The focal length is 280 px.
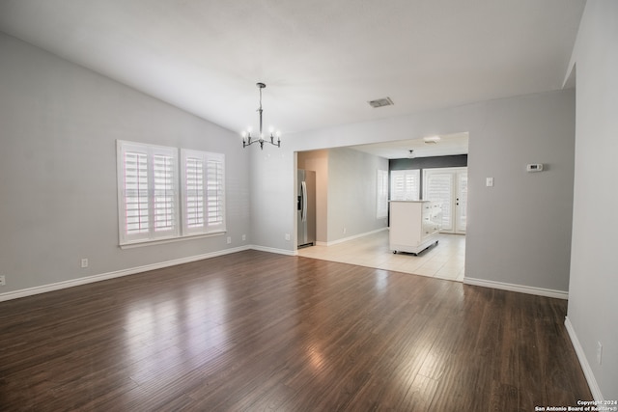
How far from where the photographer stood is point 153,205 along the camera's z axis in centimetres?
492

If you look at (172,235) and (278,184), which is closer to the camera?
(172,235)

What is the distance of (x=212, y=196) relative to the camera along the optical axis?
589cm

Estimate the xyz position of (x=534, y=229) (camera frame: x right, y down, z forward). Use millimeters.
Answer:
(3001, 308, 3703)

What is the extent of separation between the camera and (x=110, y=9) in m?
2.95

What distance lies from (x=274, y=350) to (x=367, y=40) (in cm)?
313

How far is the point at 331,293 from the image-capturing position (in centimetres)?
374

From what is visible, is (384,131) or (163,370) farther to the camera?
(384,131)

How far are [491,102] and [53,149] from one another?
6.20 metres

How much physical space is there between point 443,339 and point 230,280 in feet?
10.1

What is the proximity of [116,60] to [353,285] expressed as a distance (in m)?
4.65

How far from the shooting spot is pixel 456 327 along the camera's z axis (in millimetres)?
2785

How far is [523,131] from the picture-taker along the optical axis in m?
3.75

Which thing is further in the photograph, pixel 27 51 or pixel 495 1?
pixel 27 51

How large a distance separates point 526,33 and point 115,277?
615 centimetres

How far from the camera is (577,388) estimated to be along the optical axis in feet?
6.18

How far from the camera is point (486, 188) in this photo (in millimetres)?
4016

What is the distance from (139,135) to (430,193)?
855 centimetres

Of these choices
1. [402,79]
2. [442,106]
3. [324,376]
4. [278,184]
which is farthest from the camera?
[278,184]

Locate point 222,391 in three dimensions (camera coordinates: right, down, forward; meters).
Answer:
(-0.58, 1.25, 1.87)

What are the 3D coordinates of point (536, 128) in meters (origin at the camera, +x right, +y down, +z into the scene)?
(3.00, -1.02, 3.67)

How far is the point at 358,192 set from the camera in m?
8.52

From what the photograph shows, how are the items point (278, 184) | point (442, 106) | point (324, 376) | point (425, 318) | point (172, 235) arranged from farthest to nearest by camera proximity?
1. point (278, 184)
2. point (172, 235)
3. point (442, 106)
4. point (425, 318)
5. point (324, 376)
